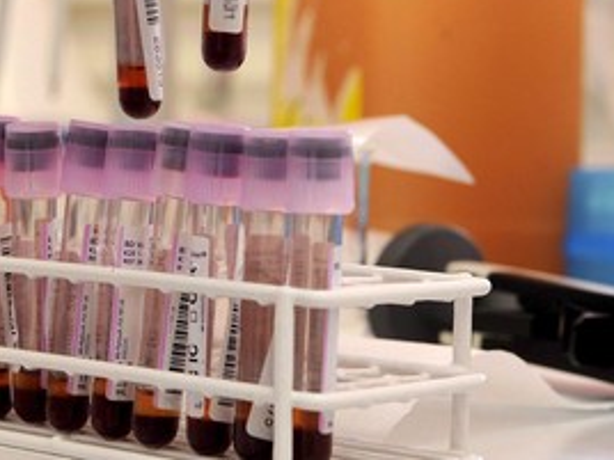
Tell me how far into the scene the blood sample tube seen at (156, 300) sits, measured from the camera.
74.7 centimeters

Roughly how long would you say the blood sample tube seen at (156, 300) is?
8.9 centimeters

